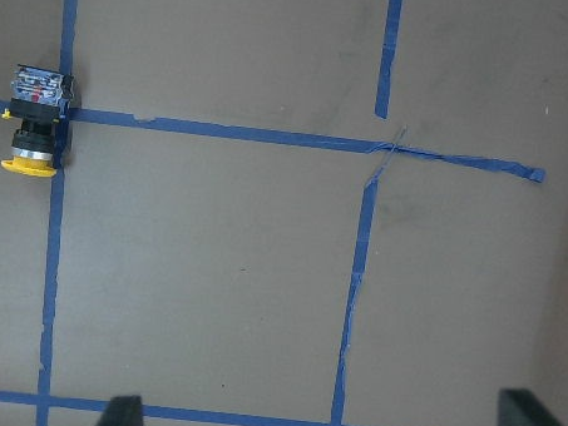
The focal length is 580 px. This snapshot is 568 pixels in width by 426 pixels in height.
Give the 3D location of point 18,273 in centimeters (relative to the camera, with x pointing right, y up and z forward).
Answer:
(-21.3, -4.9, 46.3)

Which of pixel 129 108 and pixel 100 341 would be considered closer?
pixel 129 108

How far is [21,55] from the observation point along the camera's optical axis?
43.1 centimetres

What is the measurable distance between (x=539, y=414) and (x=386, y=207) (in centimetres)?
33.3

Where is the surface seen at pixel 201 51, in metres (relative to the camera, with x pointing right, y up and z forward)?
(-0.062, 0.121, 0.434)

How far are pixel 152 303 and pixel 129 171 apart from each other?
4.28 inches

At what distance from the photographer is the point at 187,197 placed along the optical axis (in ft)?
1.49

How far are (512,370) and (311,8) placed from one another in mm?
335

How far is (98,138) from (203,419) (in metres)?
0.25

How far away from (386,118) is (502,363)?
0.23 metres

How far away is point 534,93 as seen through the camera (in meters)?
0.45

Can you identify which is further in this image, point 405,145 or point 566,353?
point 566,353

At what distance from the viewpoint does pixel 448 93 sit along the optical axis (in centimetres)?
44.5

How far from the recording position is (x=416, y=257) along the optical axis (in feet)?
1.54

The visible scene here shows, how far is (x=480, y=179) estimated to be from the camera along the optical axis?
1.505 feet

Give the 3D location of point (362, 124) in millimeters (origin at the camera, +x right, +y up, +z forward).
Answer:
(61, 68, 448)

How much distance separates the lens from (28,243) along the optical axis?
1.503 feet

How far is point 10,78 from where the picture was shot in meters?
0.43

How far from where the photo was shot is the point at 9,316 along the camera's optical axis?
0.47m

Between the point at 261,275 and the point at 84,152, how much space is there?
6.63 inches

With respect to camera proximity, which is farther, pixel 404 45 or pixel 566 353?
pixel 566 353
